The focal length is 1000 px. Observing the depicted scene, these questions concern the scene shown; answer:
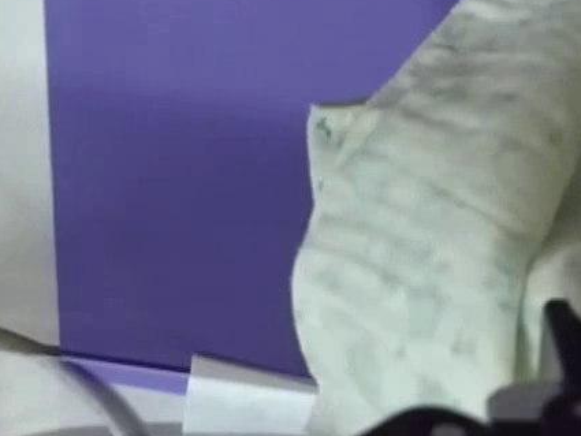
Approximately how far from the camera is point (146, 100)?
43.1cm

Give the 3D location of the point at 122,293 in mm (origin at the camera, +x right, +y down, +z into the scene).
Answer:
(-75, 34, 464)

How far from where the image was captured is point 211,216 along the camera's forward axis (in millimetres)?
439

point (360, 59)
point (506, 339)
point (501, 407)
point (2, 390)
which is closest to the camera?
point (501, 407)

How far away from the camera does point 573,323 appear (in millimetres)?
153

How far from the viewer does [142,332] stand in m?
0.467

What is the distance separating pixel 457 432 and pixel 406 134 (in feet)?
0.325

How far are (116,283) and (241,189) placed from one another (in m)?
0.077

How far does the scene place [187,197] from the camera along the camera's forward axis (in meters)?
0.439

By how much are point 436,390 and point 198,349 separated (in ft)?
0.974

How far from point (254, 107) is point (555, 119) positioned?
9.21 inches

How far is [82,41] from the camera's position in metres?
0.432

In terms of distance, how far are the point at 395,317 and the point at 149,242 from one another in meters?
0.276

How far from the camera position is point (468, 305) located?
17.3 centimetres

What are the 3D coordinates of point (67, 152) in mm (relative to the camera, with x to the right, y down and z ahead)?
(-95, -28, 450)

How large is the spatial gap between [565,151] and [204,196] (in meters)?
0.261

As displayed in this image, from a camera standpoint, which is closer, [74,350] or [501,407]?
[501,407]

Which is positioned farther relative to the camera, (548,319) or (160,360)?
(160,360)

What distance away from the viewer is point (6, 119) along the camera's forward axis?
0.453 m

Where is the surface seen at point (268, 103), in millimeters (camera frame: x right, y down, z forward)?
(-8, -47, 416)

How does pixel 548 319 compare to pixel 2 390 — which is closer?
pixel 548 319

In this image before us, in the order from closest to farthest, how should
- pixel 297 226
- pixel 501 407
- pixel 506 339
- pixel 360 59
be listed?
pixel 501 407
pixel 506 339
pixel 360 59
pixel 297 226

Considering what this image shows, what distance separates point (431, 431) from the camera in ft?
0.386
